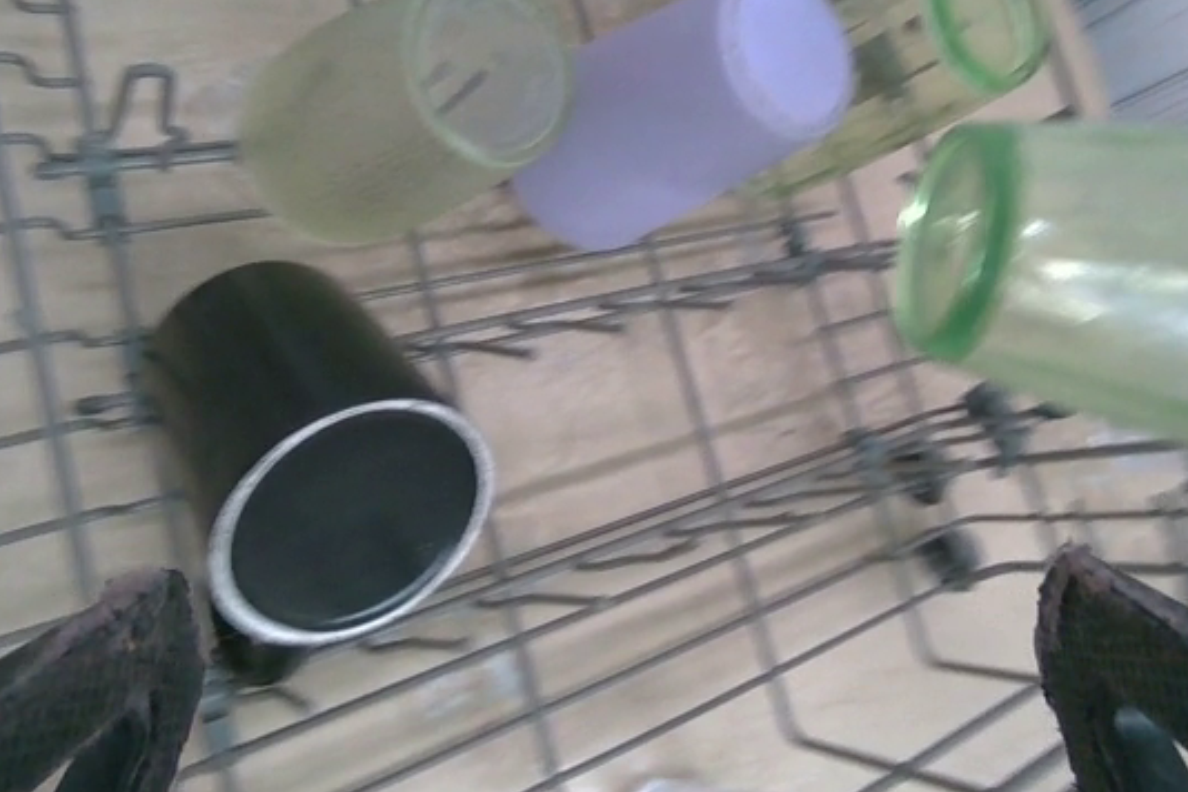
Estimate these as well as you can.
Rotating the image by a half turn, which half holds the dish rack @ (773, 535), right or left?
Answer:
Left
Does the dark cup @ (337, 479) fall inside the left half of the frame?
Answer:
Yes
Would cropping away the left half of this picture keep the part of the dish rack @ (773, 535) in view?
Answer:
Yes
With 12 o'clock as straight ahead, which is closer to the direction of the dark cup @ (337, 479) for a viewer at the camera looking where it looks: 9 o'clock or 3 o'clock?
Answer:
9 o'clock
